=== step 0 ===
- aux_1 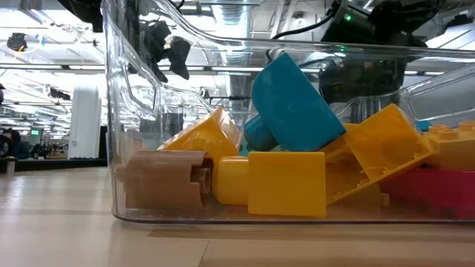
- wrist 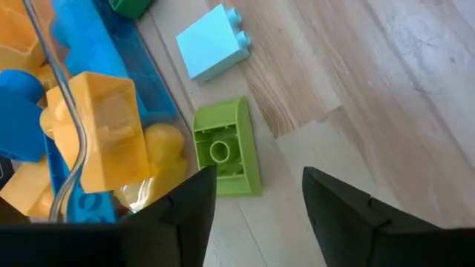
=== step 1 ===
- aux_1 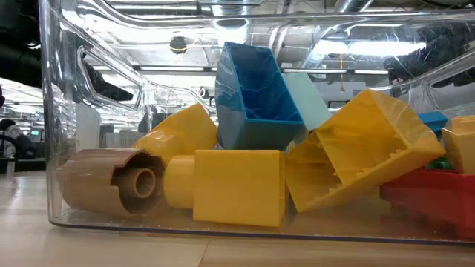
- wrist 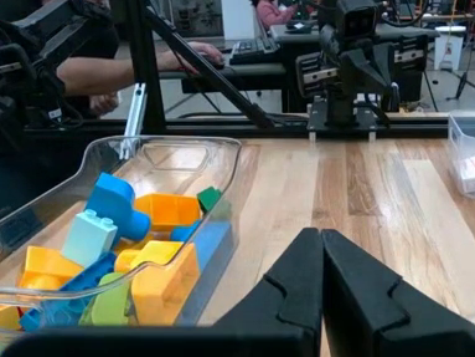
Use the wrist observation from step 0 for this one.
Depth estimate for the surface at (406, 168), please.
12.2cm.

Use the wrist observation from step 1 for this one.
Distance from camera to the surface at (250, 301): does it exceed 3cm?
Yes.

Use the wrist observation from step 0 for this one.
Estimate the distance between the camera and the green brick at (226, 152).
I'd say 14.5cm.

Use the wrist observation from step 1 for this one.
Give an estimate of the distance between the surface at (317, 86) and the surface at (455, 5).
My estimate is 454.3cm.

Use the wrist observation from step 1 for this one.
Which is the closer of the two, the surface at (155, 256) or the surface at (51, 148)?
The surface at (155, 256), it seems.

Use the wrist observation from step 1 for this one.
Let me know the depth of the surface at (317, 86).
Around 54.9cm.

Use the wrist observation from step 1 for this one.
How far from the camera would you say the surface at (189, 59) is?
The camera is 75.6cm from the surface at (189, 59).

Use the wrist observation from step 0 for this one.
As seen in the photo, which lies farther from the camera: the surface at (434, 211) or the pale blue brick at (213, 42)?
Farther: the pale blue brick at (213, 42)

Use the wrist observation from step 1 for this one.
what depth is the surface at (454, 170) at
Roughly 55.1cm from the viewpoint.

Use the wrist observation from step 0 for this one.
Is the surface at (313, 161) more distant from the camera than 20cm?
No.

